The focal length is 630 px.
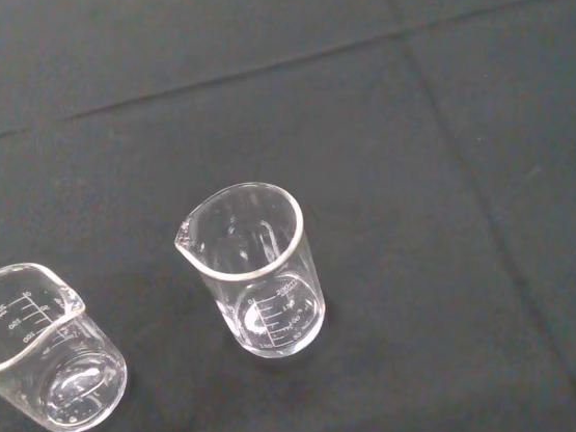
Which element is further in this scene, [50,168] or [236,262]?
[50,168]

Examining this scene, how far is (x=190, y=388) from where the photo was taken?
40.4 centimetres

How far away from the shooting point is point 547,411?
1.154 feet

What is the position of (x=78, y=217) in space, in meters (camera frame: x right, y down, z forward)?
(-0.172, 0.001, 0.525)

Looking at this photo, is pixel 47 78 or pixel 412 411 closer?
pixel 412 411

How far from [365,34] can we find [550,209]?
0.259 meters

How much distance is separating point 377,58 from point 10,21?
452mm

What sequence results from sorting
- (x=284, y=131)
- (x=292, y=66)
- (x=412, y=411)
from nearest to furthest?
(x=412, y=411) → (x=284, y=131) → (x=292, y=66)

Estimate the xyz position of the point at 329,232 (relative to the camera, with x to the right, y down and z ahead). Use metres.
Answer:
(0.030, 0.012, 0.462)

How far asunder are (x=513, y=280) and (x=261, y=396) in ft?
0.578

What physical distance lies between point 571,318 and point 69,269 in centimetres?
35.6

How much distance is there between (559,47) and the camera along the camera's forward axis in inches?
21.29

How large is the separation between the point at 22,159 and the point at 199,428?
0.330 m

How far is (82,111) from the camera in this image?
0.615 m

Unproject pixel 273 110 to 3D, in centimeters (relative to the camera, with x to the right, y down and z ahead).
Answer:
(-1.3, -9.4, 56.2)

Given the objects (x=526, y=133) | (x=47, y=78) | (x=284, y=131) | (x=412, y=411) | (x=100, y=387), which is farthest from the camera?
(x=47, y=78)

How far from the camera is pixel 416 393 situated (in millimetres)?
372

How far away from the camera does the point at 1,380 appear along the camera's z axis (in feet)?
1.137

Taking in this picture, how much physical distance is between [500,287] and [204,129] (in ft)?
0.950

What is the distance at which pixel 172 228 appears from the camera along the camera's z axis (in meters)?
0.496

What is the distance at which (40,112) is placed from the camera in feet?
2.058

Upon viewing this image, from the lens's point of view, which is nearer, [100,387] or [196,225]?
[196,225]

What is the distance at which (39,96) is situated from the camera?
0.645 metres
